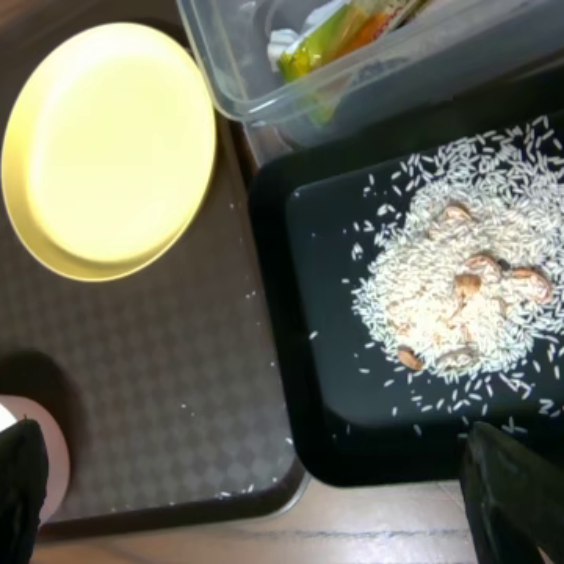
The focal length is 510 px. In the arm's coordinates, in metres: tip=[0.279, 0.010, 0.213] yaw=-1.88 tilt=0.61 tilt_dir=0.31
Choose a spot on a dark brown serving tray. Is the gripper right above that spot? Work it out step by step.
Dark brown serving tray: pixel (138, 353)
Going straight down, the gripper lands at: (391, 360)
Error right in the image ≈ -0.177 m
Error up in the image ≈ -0.003 m
Image right, in the arm's axes = (cos(yaw), sin(yaw)) = (cos(-1.88), sin(-1.88)) = (-0.304, -0.953)
Image up, in the arm's axes = (-sin(yaw), cos(yaw)) = (0.953, -0.304)
Move = error right × image right + error up × image up = -0.177 × (-0.304, -0.953) + (-0.003) × (0.953, -0.304) = (0.051, 0.170) m
Target = tip + move = (0.279, 0.010) + (0.051, 0.170) = (0.330, 0.180) m
Length of the move = √(0.051² + 0.170²) = 0.177 m
Lined up (within 0.02 m)? 0.177 ≥ 0.02, so no
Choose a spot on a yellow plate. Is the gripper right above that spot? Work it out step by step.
Yellow plate: pixel (107, 149)
Going straight down, the gripper lands at: (391, 360)
Error right in the image ≈ -0.204 m
Error up in the image ≈ 0.148 m
Image right, in the arm's axes = (cos(yaw), sin(yaw)) = (cos(-1.88), sin(-1.88)) = (-0.304, -0.953)
Image up, in the arm's axes = (-sin(yaw), cos(yaw)) = (0.953, -0.304)
Move = error right × image right + error up × image up = -0.204 × (-0.304, -0.953) + 0.148 × (0.953, -0.304) = (0.203, 0.149) m
Target = tip + move = (0.279, 0.010) + (0.203, 0.149) = (0.482, 0.159) m
Length of the move = √(0.203² + 0.149²) = 0.252 m
Lined up (within 0.02 m)? 0.252 ≥ 0.02, so no
